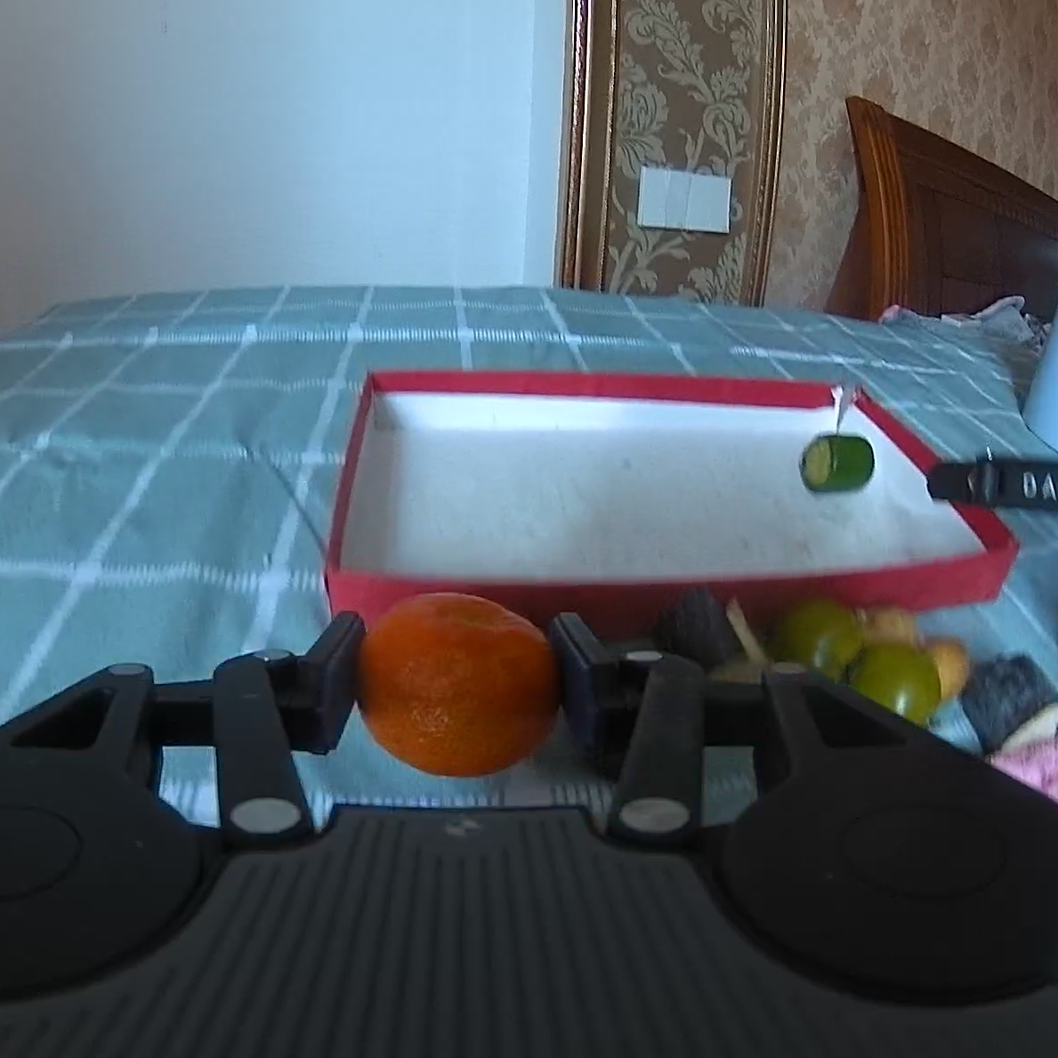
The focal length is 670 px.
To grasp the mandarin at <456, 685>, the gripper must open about 3.9 centimetres.
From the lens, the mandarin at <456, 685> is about 12.0 centimetres away.
